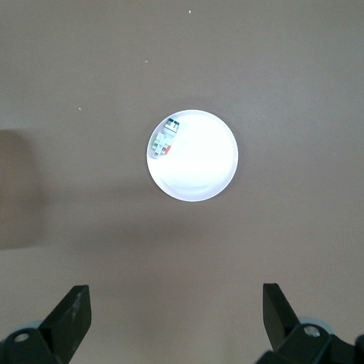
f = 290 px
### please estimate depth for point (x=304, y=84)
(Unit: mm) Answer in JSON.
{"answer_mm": 576}

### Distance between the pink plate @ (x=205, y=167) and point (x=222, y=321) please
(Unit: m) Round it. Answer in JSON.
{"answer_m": 0.35}

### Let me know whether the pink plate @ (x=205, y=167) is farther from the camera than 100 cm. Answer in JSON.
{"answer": false}

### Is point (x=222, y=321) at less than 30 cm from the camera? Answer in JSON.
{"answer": false}

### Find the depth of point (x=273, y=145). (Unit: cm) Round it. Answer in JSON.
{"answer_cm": 59}

